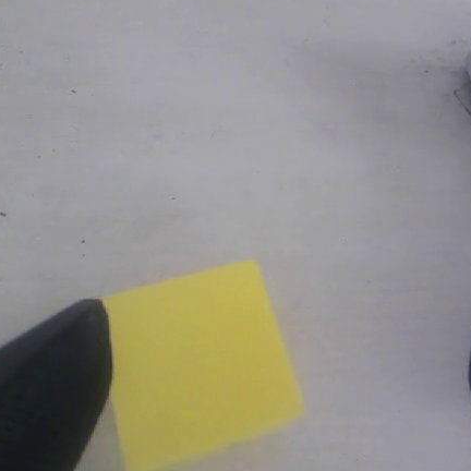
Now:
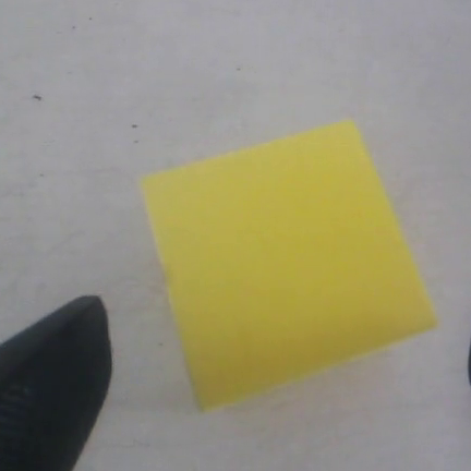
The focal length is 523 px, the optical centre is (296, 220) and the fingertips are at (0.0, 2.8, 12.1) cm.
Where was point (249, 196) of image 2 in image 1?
[175, 318]
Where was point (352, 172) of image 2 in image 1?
[251, 302]
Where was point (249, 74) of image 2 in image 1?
[180, 203]
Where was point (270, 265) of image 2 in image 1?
[188, 370]
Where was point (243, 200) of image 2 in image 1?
[171, 320]
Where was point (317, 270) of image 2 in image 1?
[221, 375]
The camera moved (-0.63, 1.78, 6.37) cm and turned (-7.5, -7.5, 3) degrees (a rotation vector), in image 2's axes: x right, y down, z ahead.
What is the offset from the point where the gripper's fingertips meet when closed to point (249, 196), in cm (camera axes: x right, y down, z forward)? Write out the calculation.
Same point in image 1: (175, 318)
Lens distortion: small
Corrected for the turn = (175, 318) rotated by (7.5, 7.5, -3) degrees = (250, 251)
Shift in y = 251 - 196 = 55 px
Pixels from centre = 251 - 220 = 31 px
Depth = (focal length * move down - pixels from centre * move ahead) / shift = (523 * 1.78 - 31 * 6.37) / 55 = (930.94 - 197.47) / 55 = 733.47 / 55 = 13.3 cm
Right of the camera = (x - centre x) * depth / focal length = (249 - 296) * 13.3 / 523 = -1.2 cm
Down from the camera = (y - centre y) * depth / focal length = (196 - 220) * 13.3 / 523 = -0.6 cm
Offset = (right, down, depth) - fingertips = (-1.2, -0.6, 13.3) - (0.0, 2.8, 12.1) = (-1.2, -3.4, 1.2) cm
Between the fingers? no
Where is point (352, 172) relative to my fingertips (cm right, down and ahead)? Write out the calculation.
Same point in image 1: (251, 302)
Lens distortion: small
Corrected for the turn = (251, 302) rotated by (7.5, 7.5, -3) degrees = (322, 233)
Shift in y = 233 - 172 = 61 px
Pixels from centre = 233 - 220 = 13 px
Depth = (focal length * move down - pixels from centre * move ahead) / shift = (523 * 1.78 - 13 * 6.37) / 61 = (930.94 - 82.81) / 61 = 848.13 / 61 = 13.9 cm
Right of the camera = (x - centre x) * depth / focal length = (352 - 296) * 13.9 / 523 = 1.5 cm
Down from the camera = (y - centre y) * depth / focal length = (172 - 220) * 13.9 / 523 = -1.3 cm
Offset = (right, down, depth) - fingertips = (1.5, -1.3, 13.9) - (0.0, 2.8, 12.1) = (1.5, -4.1, 1.8) cm
Between the fingers? no
